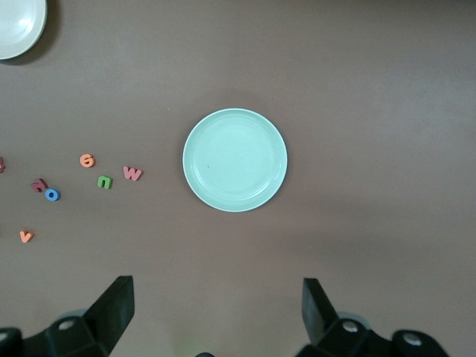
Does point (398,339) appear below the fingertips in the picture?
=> Yep.
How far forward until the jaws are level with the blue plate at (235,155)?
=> 41.4 centimeters in the pointing direction.
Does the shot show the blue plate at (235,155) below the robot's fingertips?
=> Nope.
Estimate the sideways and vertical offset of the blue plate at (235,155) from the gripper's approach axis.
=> The gripper should go 0.6 centimeters to the right and 5.9 centimeters up.
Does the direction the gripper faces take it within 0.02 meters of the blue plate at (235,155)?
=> Nope
